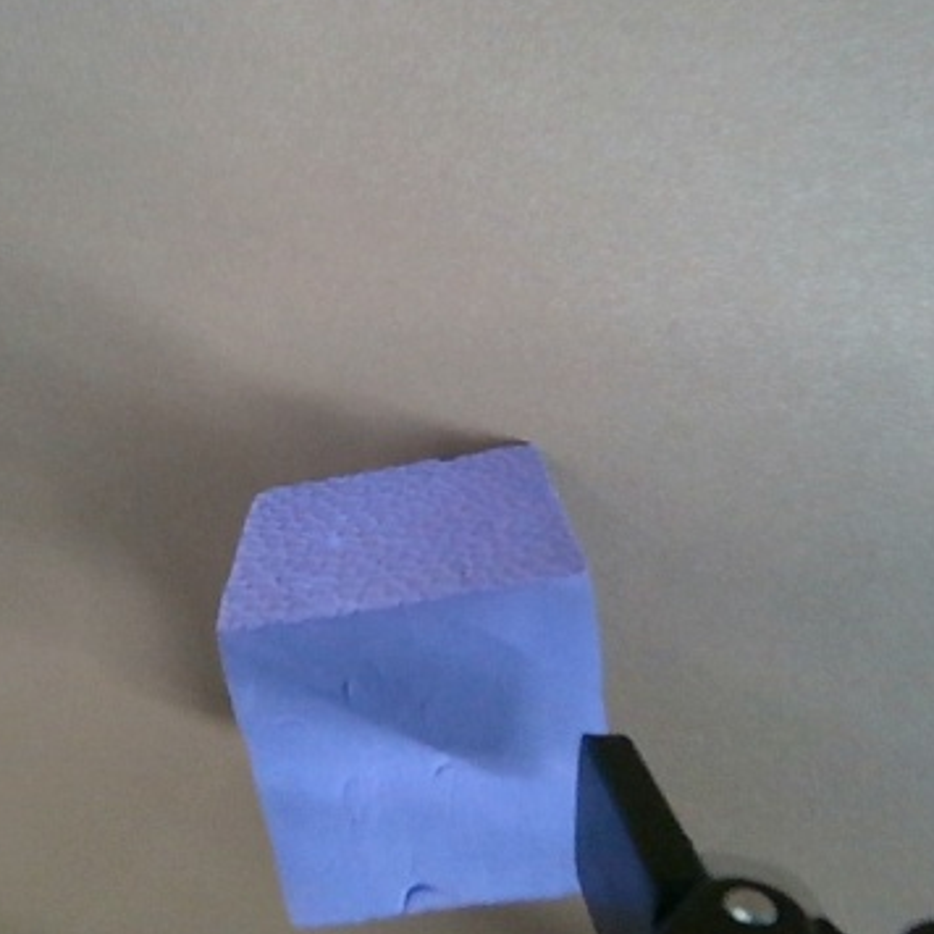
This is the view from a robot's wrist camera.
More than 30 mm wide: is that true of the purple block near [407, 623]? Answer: yes
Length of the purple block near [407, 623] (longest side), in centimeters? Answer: 8.0 cm
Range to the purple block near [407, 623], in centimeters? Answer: 15.6 cm
